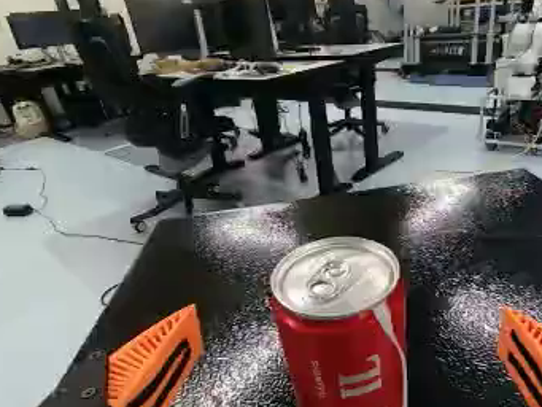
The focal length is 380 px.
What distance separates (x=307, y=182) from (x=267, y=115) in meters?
1.01

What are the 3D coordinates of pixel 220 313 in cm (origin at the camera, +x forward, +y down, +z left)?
(32.6, 9.3, 4.1)

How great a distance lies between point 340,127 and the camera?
3.46 metres

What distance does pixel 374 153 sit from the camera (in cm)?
261.8

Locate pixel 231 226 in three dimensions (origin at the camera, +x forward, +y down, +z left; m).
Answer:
(0.461, 0.028, 0.044)

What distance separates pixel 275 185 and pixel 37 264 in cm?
141.0

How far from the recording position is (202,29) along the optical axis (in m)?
2.63

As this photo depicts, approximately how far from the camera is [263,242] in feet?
1.36

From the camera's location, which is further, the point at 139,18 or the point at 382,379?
the point at 139,18

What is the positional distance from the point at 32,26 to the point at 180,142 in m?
3.12

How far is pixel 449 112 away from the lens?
12.584ft

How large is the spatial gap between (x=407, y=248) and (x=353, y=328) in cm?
23.4

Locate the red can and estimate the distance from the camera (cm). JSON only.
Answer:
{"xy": [342, 366], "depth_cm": 14.5}

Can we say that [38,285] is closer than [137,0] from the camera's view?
Yes

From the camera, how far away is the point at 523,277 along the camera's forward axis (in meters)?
0.28

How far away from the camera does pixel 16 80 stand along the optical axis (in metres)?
5.32

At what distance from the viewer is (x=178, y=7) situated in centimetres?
262.4

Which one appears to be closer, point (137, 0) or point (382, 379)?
point (382, 379)
